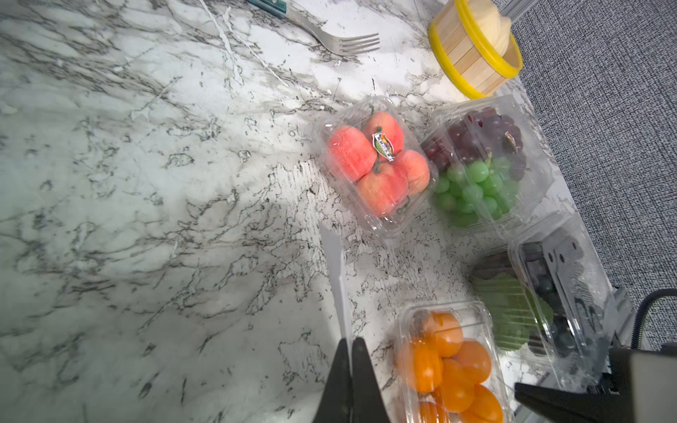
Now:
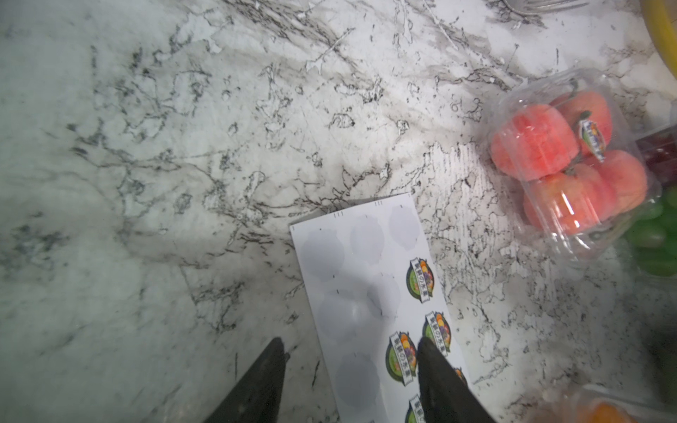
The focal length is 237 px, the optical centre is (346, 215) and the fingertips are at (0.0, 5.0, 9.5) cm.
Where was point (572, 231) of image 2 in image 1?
[380, 212]
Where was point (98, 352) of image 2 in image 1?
out of view
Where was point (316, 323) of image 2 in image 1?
[177, 345]
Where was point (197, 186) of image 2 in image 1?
[4, 252]
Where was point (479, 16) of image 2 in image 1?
[303, 58]
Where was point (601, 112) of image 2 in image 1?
[390, 126]
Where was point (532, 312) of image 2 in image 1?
[380, 277]
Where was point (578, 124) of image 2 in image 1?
[372, 137]
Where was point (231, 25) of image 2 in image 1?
[27, 84]
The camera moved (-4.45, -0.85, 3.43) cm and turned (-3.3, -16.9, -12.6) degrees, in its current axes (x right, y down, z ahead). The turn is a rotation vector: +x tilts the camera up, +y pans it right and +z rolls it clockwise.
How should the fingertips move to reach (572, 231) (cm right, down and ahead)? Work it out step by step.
Same point in image 1: (380, 212)
Lens distortion: small
Corrected for the turn = (380, 212) rotated by (3.3, 16.9, 12.6) degrees = (458, 214)
Disparity in x = 458 - 572 = -114 px
Pixels from centre = 458 - 346 = 112 px
Depth = (focal length * move right - pixels from centre * move ahead) / disparity = (237 * (-4.45) - 112 * 3.43) / (-114) = (-1054.65 - 384.16) / (-114) = -1438.81 / (-114) = 12.6 cm
Right of the camera = (x - centre x) * depth / focal length = (572 - 346) * 12.6 / 237 = 12.0 cm
Down from the camera = (y - centre y) * depth / focal length = (231 - 215) * 12.6 / 237 = 0.9 cm
From the fingertips = (right, down, depth) - fingertips = (12.0, 0.9, 12.6) - (0.0, 5.0, 9.5) = (12.0, -4.1, 3.1) cm
Is that point where the fingertips would close? no
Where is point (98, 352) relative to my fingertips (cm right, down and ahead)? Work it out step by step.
Same point in image 1: out of view, so can't triangulate
Depth ~ 8.7 cm
Right of the camera ~ -9.2 cm
Down from the camera ~ 4.7 cm
From the fingertips = (right, down, depth) - fingertips = (-9.2, 4.7, 8.7) - (0.0, 5.0, 9.5) = (-9.2, -0.3, -0.8) cm
Is that point where the fingertips would close? no
